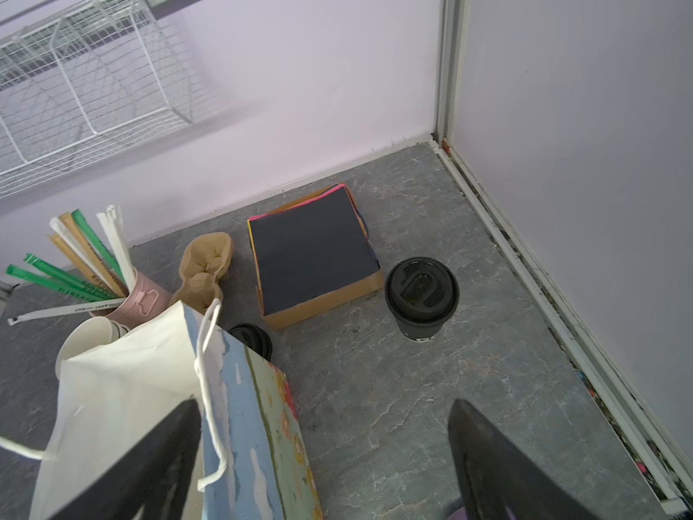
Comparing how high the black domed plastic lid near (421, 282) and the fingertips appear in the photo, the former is higher.
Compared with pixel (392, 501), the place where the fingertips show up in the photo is higher.
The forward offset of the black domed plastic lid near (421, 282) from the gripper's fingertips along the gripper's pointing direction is 24.4 centimetres.
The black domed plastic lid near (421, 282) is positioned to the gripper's right.
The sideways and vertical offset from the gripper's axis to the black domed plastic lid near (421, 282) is 12.4 centimetres to the right and 10.9 centimetres down.
